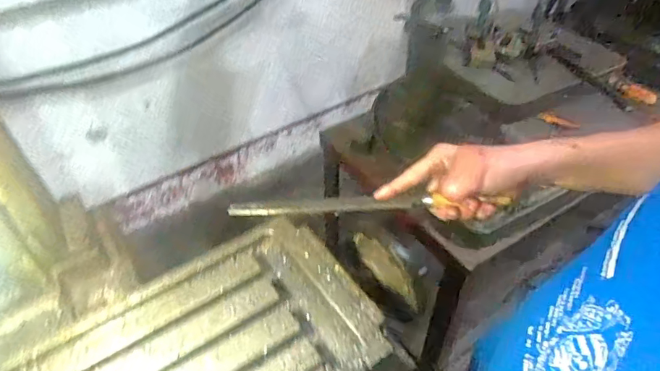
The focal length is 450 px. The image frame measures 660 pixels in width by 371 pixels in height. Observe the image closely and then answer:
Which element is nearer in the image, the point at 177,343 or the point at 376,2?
the point at 177,343

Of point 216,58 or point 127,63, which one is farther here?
point 216,58

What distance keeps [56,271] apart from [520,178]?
0.755m

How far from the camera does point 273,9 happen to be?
5.279 feet

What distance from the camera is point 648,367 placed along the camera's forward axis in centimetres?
25.4

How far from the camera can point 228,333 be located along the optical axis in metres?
0.534

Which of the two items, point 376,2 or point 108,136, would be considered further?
point 376,2

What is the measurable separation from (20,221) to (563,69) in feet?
3.150

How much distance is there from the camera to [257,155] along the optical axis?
6.346 feet

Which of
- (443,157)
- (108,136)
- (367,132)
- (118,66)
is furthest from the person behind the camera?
(108,136)

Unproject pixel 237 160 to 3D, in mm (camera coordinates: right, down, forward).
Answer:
(-397, -108, 1882)

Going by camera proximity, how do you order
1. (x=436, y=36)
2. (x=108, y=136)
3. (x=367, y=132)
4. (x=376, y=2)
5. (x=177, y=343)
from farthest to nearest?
(x=376, y=2)
(x=108, y=136)
(x=367, y=132)
(x=436, y=36)
(x=177, y=343)

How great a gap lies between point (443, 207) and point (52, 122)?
1330 millimetres

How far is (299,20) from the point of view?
172.3 centimetres

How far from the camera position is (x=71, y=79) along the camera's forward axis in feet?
4.240

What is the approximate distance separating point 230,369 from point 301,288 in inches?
5.58

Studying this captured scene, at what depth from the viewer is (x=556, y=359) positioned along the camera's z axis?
32.2 centimetres

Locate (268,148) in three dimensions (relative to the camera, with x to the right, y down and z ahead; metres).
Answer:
(-0.271, -0.160, 1.929)

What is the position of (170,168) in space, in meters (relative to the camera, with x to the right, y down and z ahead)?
(-0.625, -0.068, 1.718)

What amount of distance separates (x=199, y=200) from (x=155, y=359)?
1426mm

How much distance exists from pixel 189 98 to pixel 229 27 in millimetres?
291

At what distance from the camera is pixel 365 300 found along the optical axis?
557mm

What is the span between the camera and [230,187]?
6.335ft
